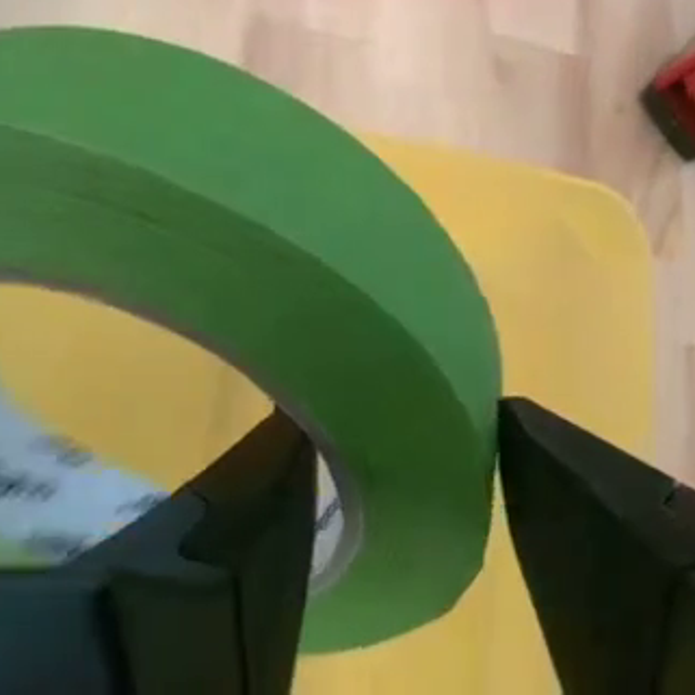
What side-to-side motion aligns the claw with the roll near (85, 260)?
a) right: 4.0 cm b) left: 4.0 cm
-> b
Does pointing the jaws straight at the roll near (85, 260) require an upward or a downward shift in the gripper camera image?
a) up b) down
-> a
